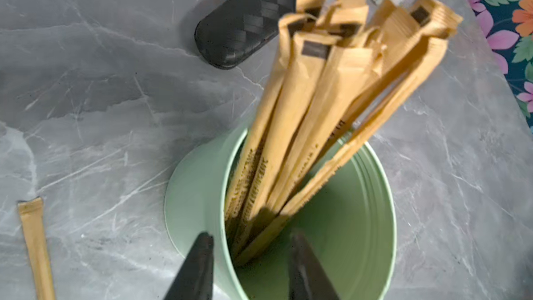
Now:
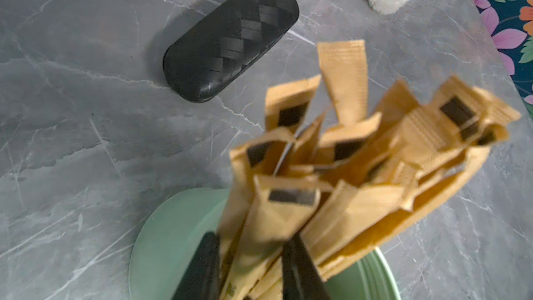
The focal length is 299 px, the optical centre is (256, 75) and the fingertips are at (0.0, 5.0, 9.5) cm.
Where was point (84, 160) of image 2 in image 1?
[129, 109]
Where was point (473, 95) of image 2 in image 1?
[431, 3]
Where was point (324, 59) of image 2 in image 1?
out of view
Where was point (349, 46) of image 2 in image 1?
out of view
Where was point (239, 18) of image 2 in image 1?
[259, 0]
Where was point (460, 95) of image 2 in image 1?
[423, 5]
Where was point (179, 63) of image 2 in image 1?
[209, 33]
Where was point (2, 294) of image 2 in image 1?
[65, 208]
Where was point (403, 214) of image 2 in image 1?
[379, 86]
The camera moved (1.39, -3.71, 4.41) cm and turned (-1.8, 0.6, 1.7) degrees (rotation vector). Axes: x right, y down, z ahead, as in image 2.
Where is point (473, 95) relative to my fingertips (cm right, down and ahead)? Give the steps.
In image 1: (431, 3)
Lens distortion: small, but non-square pixels can throw off triangulation
Depth ≈ 8.0 cm
Right of the camera = (x − centre x) × depth ÷ focal length = (473 − 256) × 8.0 ÷ 299 = 5.8 cm
Down from the camera = (y − centre y) × depth ÷ focal length = (95 − 75) × 8.0 ÷ 299 = 0.5 cm
Offset = (right, down, depth) − fingertips = (5.8, 0.5, 8.0) − (0.0, 5.0, 9.5) = (5.8, -4.5, -1.5) cm
Between the fingers? no
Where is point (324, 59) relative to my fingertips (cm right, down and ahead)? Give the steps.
In image 1: out of view, so can't triangulate
Depth ≈ 8.7 cm
Right of the camera = (x − centre x) × depth ÷ focal length = (324 − 256) × 8.7 ÷ 299 = 2.0 cm
Down from the camera = (y − centre y) × depth ÷ focal length = (59 − 75) × 8.7 ÷ 299 = -0.5 cm
Offset = (right, down, depth) − fingertips = (2.0, -0.5, 8.7) − (0.0, 5.0, 9.5) = (2.0, -5.5, -0.8) cm
Between the fingers? no
